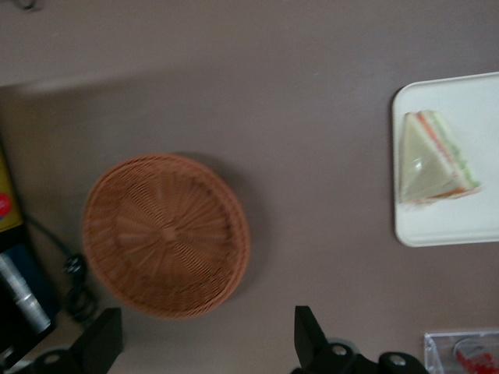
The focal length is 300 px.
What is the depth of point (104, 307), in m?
0.611
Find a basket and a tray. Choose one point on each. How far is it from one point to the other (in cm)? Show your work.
Basket: pixel (167, 233), depth ≈ 54.5 cm
Tray: pixel (466, 100), depth ≈ 45.9 cm
Gap across the image ≈ 52.6 cm
Depth gap = 54.5 − 45.9 = 8.6 cm
Distance = √(gap across the image² + depth gap²) = √(52.6² + 8.6²) = 53.3 cm
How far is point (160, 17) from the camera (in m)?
0.484
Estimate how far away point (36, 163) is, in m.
0.560
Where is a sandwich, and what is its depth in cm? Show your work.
Location: (435, 171)
Edge pixels: (439, 114), (439, 199)
Span in pixels = 199 − 114 = 85 px
Actual span ≈ 13.2 cm
Depth = focal length × actual span ÷ span in pixels = 300 × 13.2 ÷ 85 = 46.6 cm
